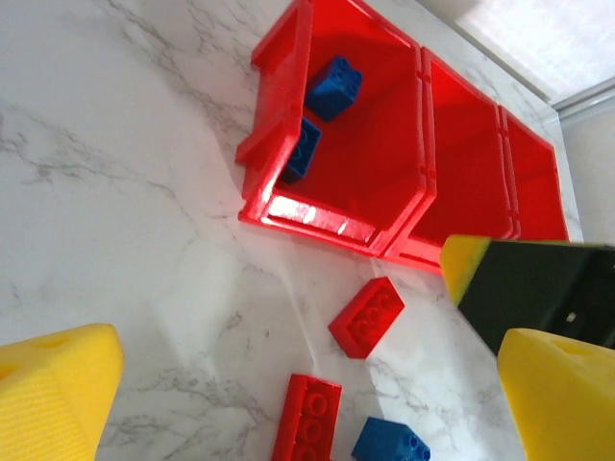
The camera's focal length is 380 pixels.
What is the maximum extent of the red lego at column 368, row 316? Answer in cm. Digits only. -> 6.7
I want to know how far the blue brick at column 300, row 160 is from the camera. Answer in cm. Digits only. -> 28.4
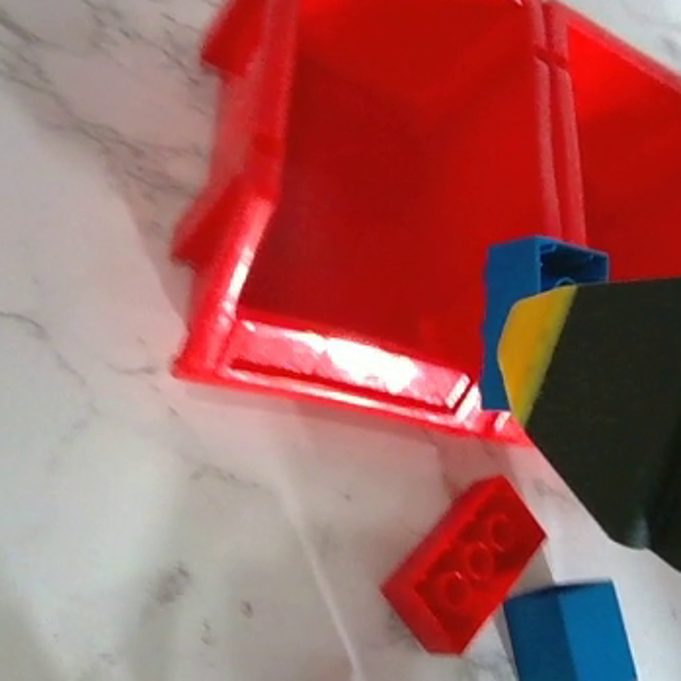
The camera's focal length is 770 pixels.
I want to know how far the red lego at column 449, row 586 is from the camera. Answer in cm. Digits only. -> 27.7
